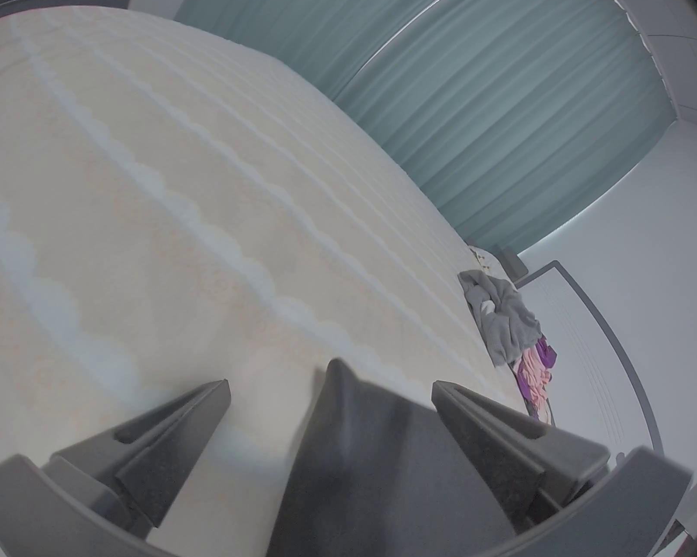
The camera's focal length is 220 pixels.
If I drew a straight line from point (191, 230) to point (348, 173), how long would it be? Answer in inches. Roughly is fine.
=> 11 inches.
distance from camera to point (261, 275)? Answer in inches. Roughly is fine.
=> 4 inches.
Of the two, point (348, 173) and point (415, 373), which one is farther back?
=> Point (348, 173).
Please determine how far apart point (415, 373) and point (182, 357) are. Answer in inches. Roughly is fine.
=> 6 inches.
